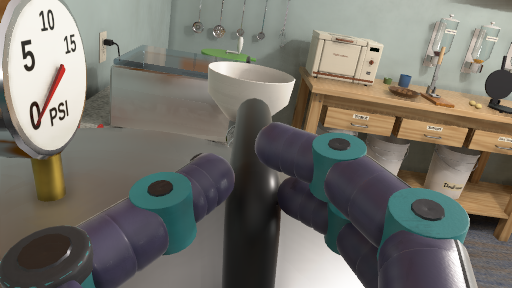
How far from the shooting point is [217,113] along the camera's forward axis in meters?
1.170

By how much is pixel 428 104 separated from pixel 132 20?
1.733 metres

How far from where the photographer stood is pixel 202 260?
14.7cm

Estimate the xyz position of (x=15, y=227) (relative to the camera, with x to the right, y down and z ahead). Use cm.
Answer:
(-9.4, 3.3, 15.1)

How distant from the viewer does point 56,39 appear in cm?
15.4

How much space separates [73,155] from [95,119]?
3.521 ft

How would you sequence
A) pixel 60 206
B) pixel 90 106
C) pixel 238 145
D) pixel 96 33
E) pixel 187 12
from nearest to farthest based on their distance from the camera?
pixel 238 145
pixel 60 206
pixel 90 106
pixel 96 33
pixel 187 12

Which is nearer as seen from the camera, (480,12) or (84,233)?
(84,233)

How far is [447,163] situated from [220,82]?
2451 millimetres

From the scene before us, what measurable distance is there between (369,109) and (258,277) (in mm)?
2391

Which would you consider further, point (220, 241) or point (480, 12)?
point (480, 12)

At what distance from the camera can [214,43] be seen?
280.6cm

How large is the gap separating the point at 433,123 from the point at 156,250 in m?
2.592

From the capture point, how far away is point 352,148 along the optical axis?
0.095 m

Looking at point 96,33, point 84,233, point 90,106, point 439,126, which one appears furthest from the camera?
point 439,126

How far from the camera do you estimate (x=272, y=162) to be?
0.104 metres

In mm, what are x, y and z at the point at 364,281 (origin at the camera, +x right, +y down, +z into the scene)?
(26, 33, 93)

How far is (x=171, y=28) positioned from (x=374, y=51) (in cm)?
142.0

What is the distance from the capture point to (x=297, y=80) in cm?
291.5

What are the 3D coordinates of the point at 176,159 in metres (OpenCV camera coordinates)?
(-0.048, 0.009, 0.231)

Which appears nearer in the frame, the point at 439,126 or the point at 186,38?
the point at 439,126

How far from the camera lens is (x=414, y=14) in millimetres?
2750

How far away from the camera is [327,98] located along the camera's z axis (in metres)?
2.359
